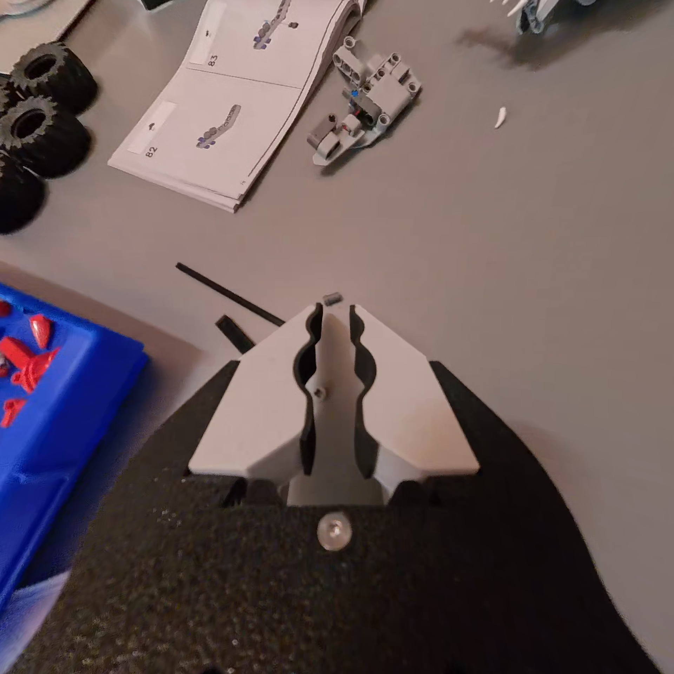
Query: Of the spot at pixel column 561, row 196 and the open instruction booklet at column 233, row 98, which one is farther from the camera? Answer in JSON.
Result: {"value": "open instruction booklet at column 233, row 98"}
